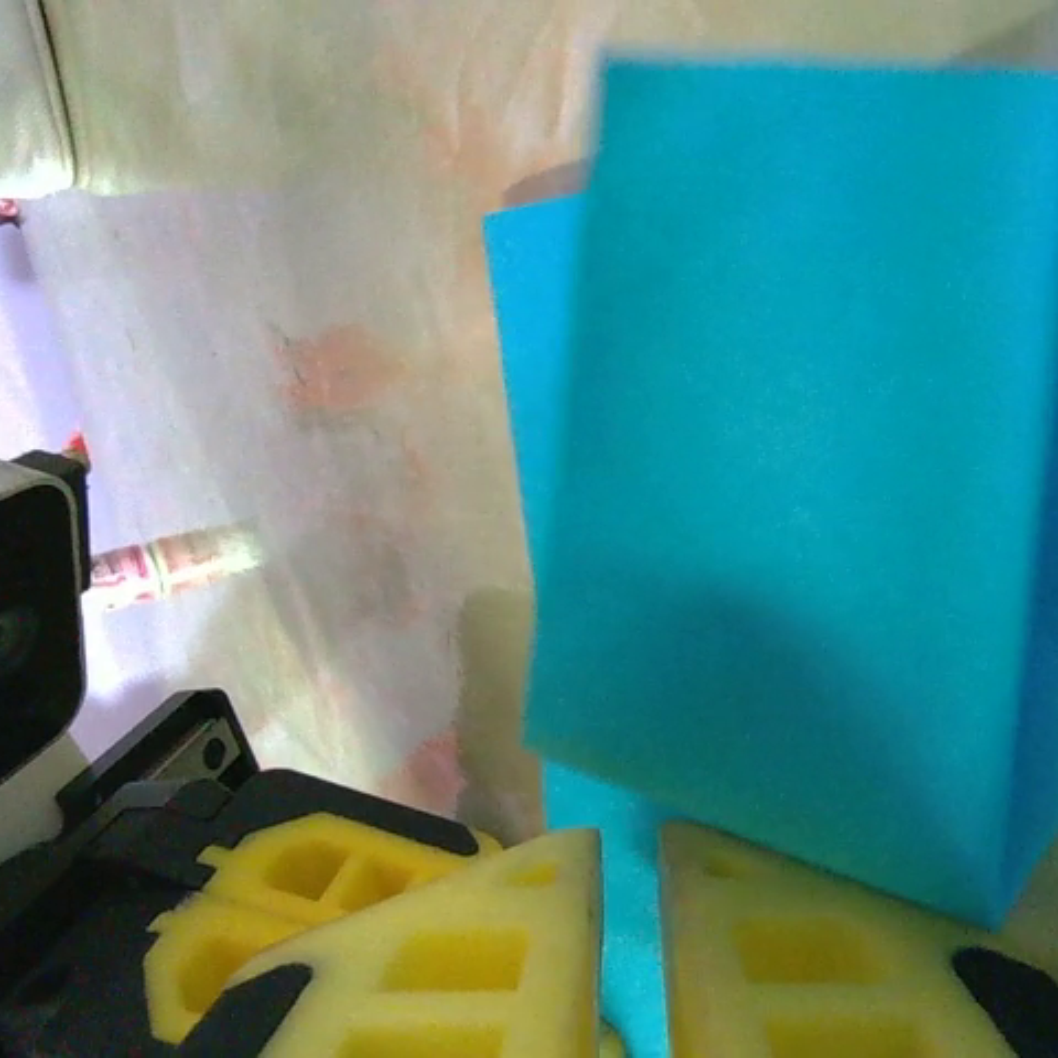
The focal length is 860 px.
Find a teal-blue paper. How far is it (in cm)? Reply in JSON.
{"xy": [940, 417], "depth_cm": 5.6}
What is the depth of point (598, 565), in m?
0.08
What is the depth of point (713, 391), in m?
0.07
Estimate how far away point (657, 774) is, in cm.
8.8
